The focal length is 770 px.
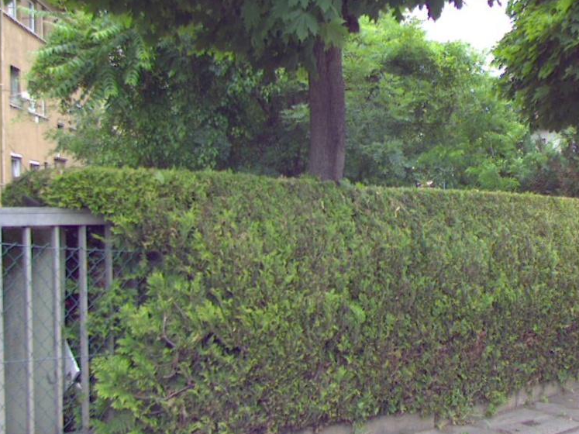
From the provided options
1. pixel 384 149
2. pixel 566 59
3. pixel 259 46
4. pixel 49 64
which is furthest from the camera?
pixel 49 64

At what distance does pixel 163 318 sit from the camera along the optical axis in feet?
11.9

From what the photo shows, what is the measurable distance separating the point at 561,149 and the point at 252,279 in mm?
10384

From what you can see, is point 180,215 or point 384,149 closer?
point 180,215

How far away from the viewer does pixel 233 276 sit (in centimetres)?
388

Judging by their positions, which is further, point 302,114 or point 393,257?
point 302,114

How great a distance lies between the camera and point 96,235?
142 inches

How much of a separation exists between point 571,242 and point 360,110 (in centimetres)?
652

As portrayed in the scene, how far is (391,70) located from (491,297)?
7.69 metres

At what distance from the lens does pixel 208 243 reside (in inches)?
150

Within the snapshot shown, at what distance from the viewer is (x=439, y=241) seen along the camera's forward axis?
16.5 ft

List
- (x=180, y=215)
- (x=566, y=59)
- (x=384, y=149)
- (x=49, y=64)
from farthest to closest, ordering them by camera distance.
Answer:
1. (x=49, y=64)
2. (x=384, y=149)
3. (x=566, y=59)
4. (x=180, y=215)

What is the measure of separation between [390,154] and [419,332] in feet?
22.6

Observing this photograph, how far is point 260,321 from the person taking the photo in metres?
3.97

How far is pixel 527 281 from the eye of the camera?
577 cm

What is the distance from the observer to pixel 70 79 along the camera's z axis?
12.7 m

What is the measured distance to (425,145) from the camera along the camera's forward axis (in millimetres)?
13042

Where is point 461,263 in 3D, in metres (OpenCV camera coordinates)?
(1.16, 0.30, 5.21)

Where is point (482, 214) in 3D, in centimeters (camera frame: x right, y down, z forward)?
(138, -2, 551)

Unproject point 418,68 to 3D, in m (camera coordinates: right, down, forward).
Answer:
(2.13, -2.34, 12.74)

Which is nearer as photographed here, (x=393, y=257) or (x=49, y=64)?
(x=393, y=257)

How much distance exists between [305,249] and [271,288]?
1.08 ft

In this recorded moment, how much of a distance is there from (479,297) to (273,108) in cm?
872
